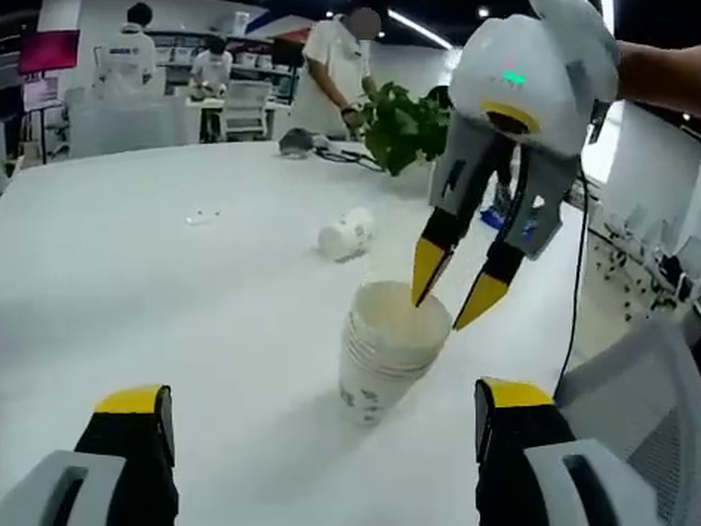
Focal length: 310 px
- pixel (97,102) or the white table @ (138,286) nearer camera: the white table @ (138,286)
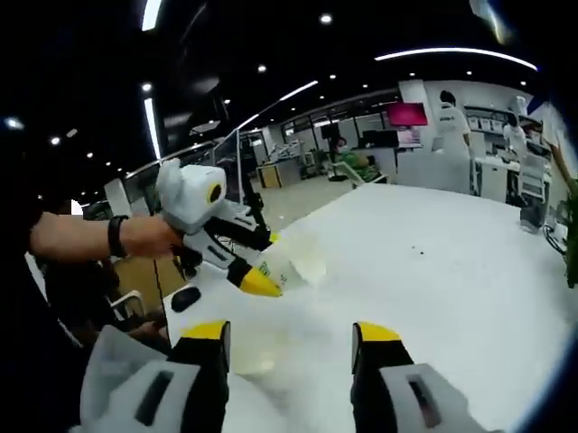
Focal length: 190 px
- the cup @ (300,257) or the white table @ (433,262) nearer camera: the cup
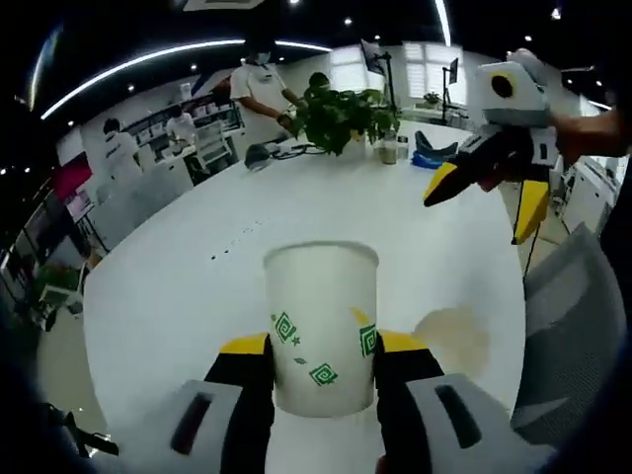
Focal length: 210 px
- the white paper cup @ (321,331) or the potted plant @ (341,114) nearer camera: the white paper cup
